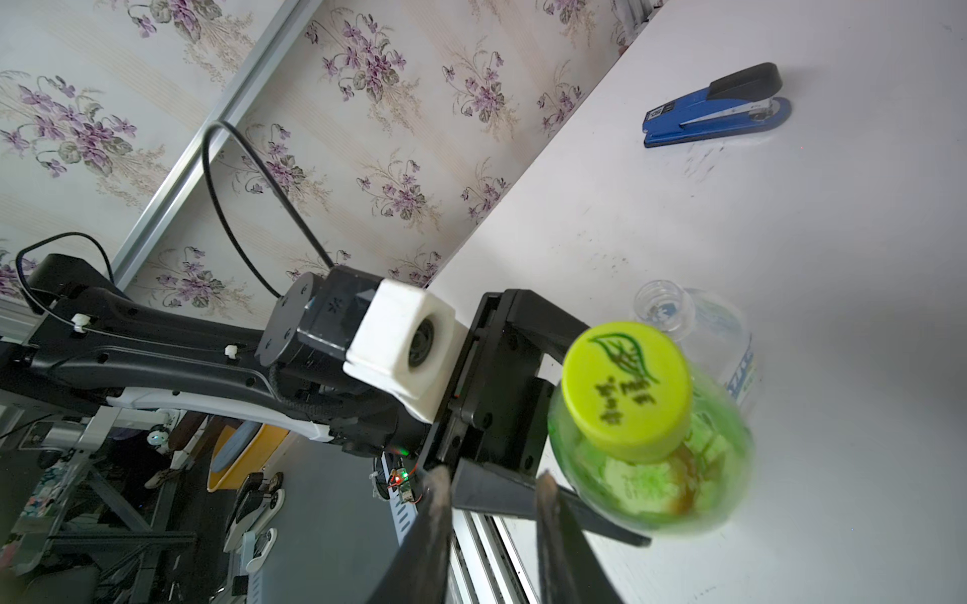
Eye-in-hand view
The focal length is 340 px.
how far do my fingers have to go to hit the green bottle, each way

right by 3.4 cm, up by 3.1 cm and back by 1.0 cm

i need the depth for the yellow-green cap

about 7.8 cm

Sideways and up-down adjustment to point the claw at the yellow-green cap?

right by 3.1 cm and up by 3.7 cm

